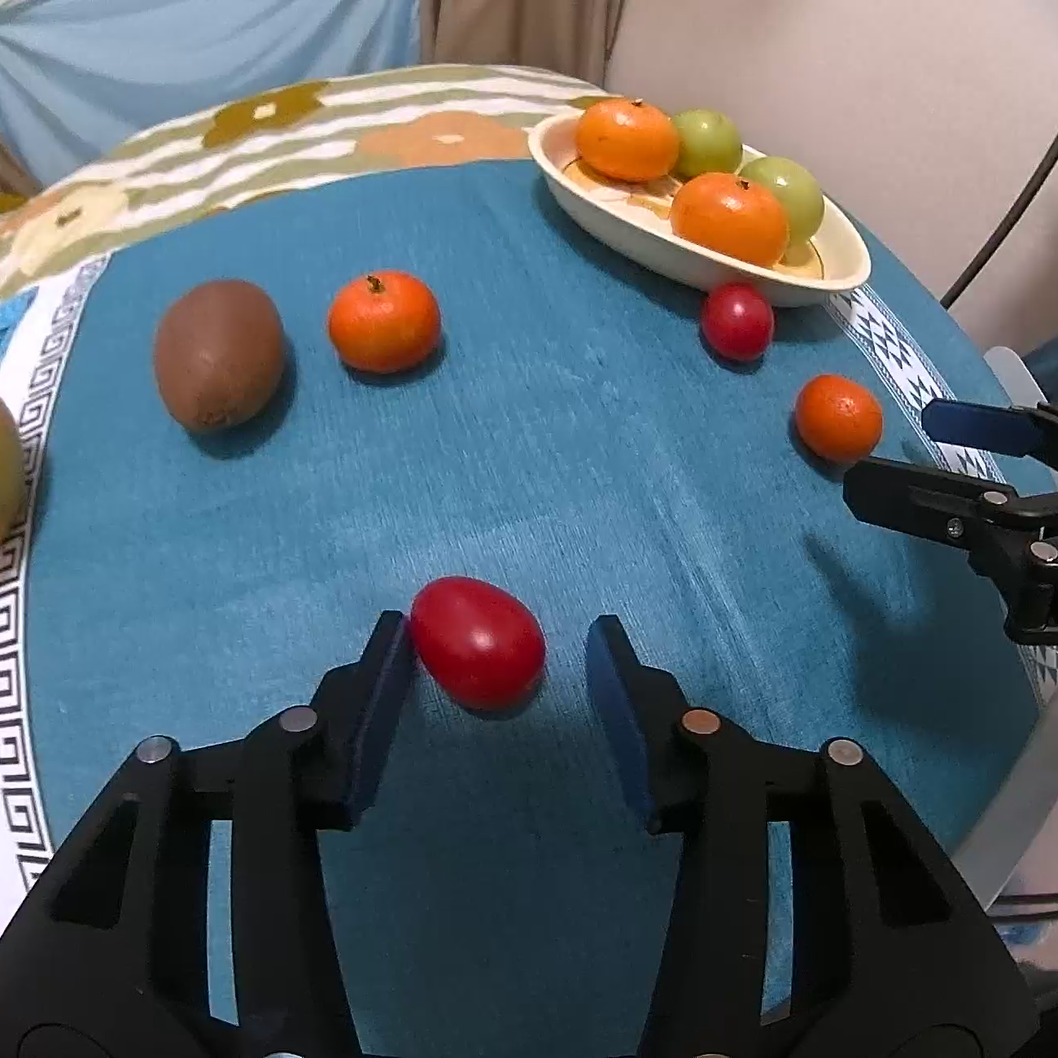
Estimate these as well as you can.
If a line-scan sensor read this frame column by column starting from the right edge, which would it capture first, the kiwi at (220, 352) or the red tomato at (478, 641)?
the red tomato
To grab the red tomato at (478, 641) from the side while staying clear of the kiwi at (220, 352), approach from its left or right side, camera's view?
right
